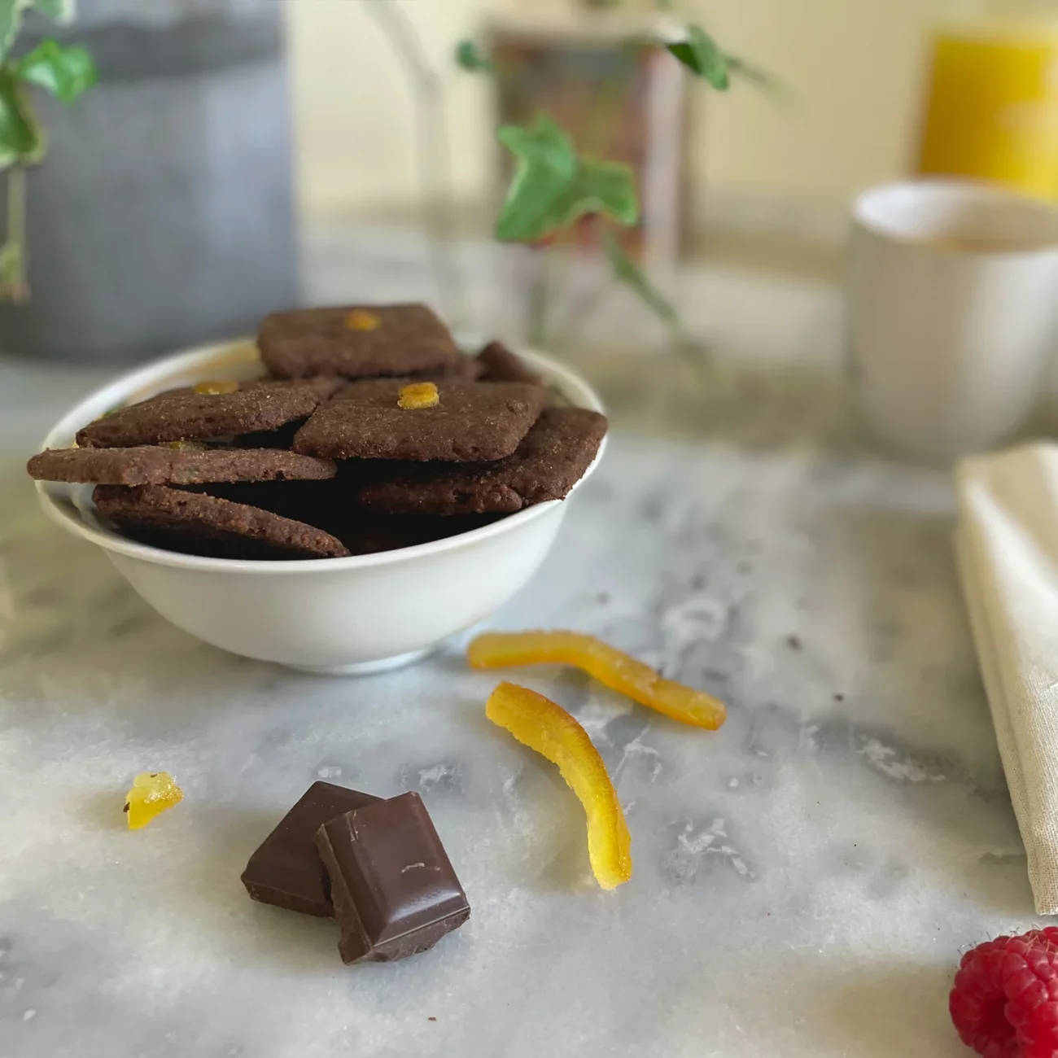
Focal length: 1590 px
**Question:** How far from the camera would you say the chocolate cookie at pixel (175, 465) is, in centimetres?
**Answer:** Depth: 31.8 cm.

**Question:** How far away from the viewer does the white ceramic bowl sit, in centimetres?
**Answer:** About 32.8 cm from the camera.

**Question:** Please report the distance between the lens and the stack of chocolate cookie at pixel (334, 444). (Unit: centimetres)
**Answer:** 33.1 cm or so.

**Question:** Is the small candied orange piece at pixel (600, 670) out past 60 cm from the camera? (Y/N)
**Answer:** N

